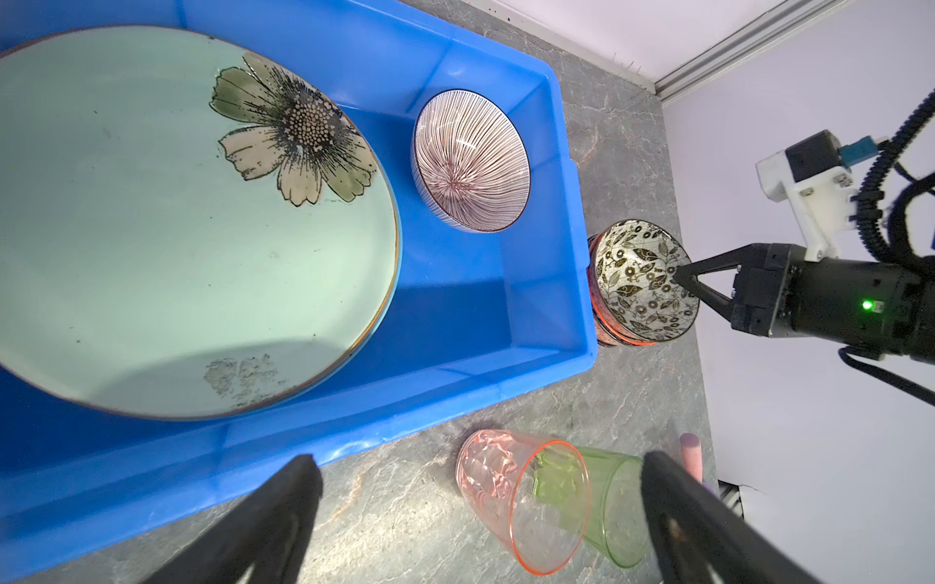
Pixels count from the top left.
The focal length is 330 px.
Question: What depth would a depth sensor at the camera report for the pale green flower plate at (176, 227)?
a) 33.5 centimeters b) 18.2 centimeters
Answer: b)

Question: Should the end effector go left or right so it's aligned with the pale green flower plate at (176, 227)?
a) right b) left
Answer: b)

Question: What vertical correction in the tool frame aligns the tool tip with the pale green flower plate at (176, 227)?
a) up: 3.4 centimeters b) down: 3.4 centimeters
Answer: a)

